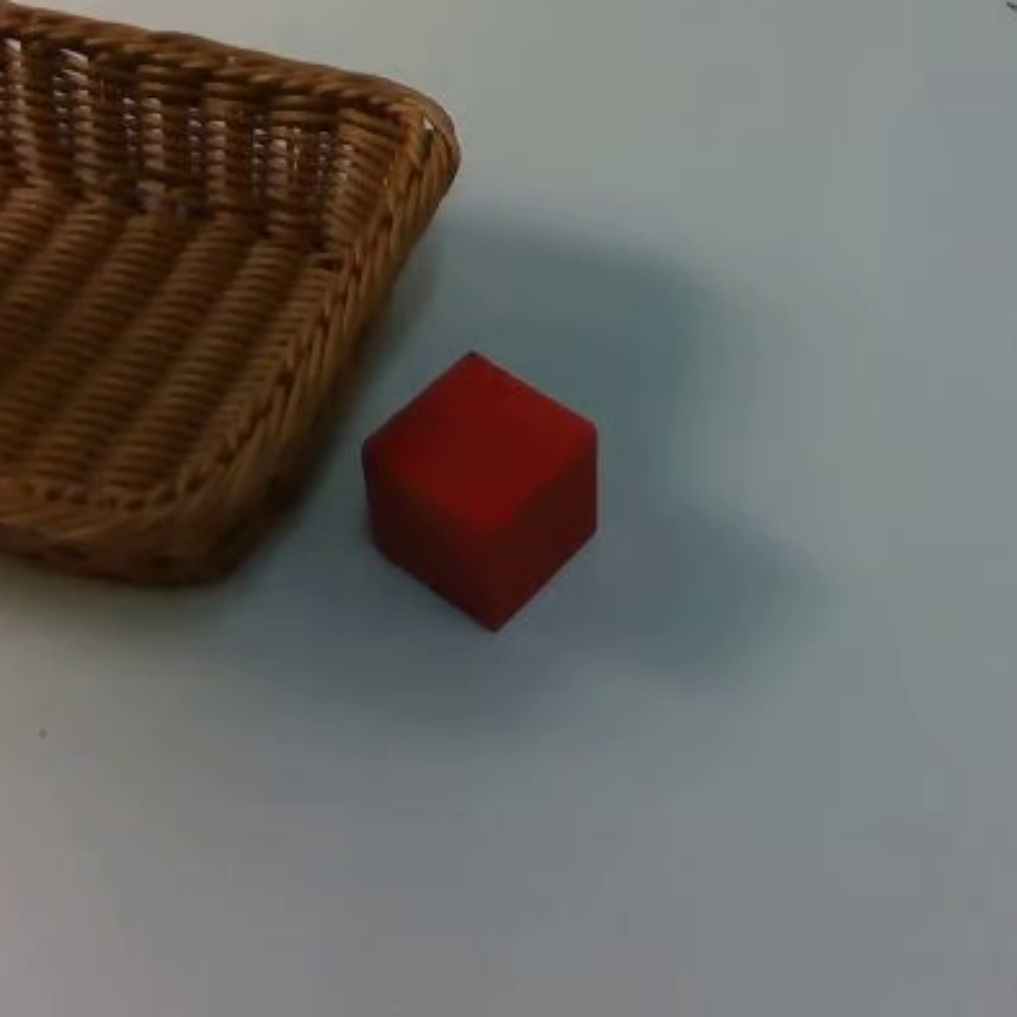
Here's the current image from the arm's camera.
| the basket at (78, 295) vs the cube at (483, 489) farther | The basket |
